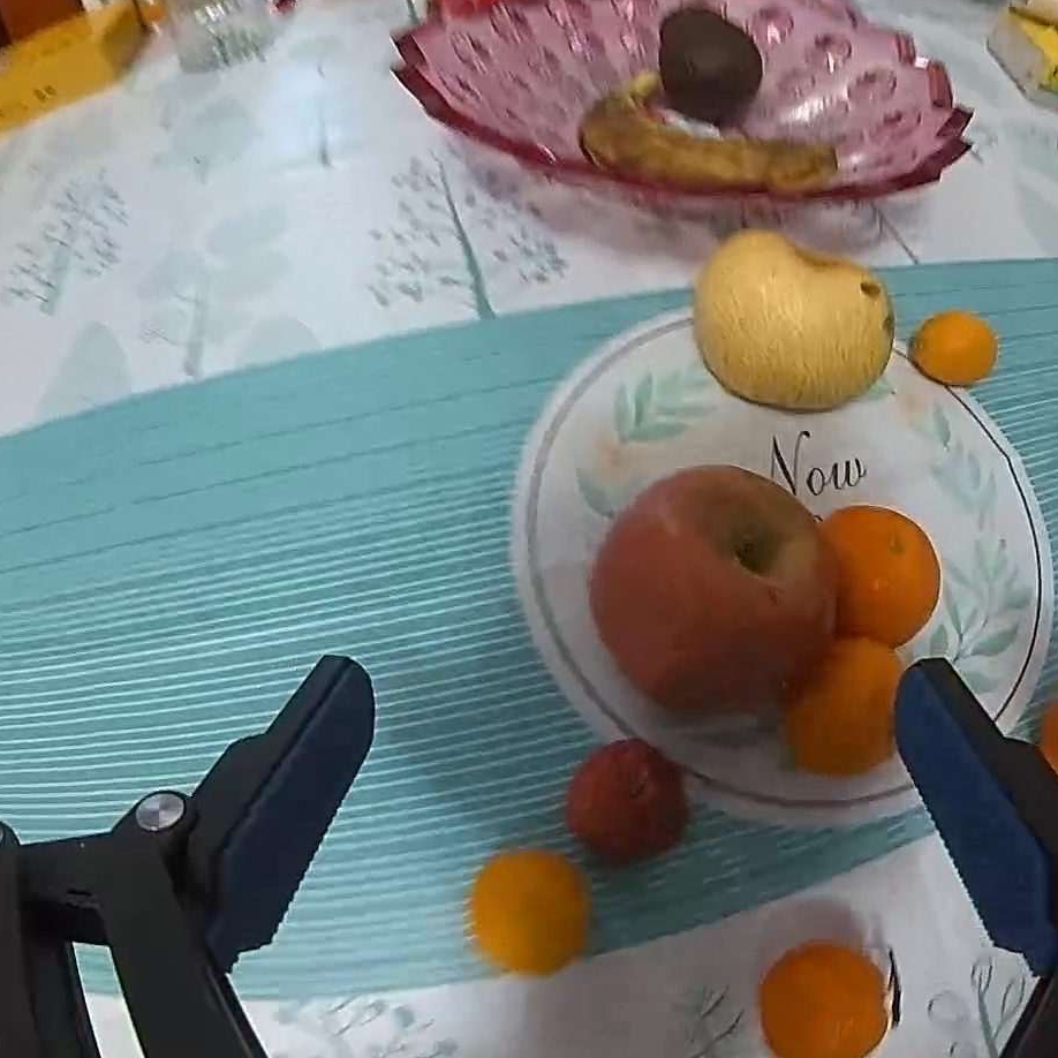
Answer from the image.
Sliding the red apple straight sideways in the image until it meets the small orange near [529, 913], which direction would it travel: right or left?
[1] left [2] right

1

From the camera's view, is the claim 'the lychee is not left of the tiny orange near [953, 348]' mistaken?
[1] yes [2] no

1

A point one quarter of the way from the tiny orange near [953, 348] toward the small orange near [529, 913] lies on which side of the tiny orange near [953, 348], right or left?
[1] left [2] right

1

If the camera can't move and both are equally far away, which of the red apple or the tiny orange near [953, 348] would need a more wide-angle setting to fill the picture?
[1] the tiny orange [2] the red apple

2

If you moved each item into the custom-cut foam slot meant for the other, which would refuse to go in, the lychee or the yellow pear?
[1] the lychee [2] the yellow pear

2

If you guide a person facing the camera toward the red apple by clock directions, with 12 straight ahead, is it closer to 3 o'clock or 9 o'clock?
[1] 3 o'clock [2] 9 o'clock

2

